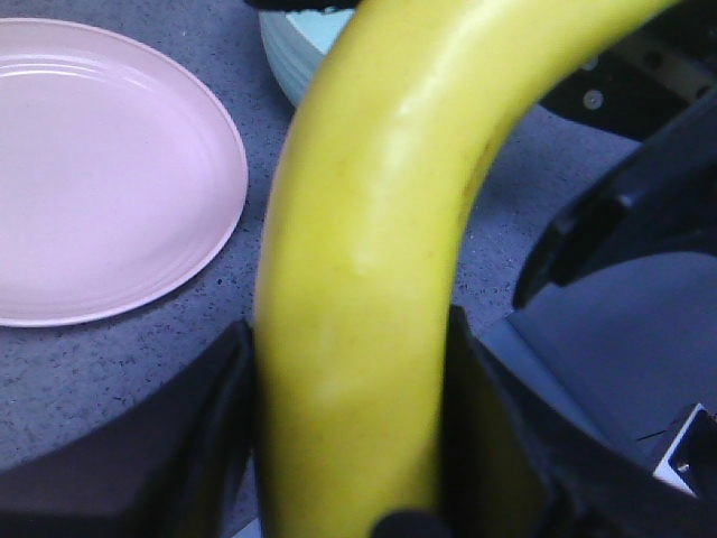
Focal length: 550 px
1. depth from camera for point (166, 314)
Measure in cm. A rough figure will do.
Around 29 cm.
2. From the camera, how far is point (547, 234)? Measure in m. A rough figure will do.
Around 0.13 m.
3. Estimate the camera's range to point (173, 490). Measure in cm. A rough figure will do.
Around 7 cm.
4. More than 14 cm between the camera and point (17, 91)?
Yes.
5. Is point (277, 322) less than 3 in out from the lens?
No.
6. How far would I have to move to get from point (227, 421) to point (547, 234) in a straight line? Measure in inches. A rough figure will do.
Around 3 in.
